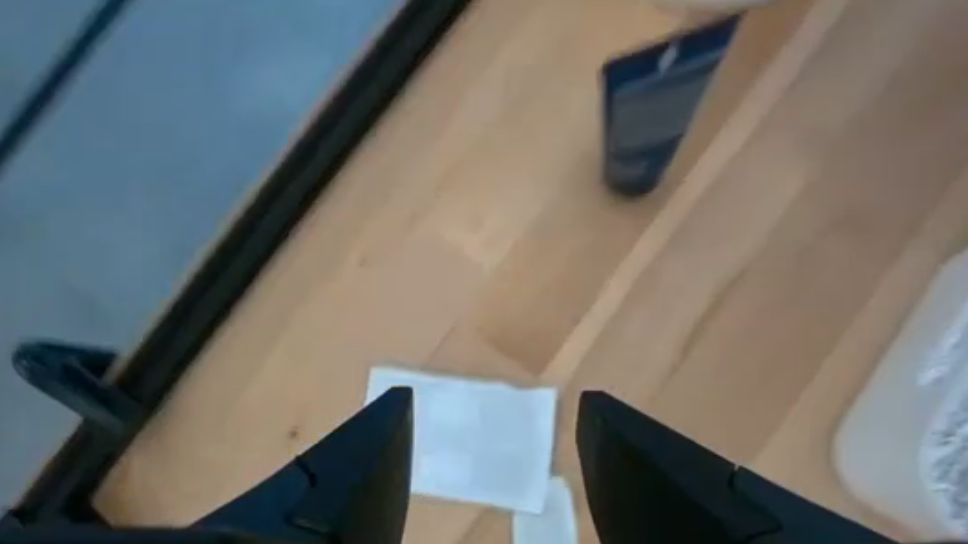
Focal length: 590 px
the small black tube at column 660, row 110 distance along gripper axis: 13.1 cm.
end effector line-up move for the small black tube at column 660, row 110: Right: 7.0 cm and up: 5.1 cm.
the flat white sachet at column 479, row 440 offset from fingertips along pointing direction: 13.8 cm.
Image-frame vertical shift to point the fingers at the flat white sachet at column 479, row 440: Down.
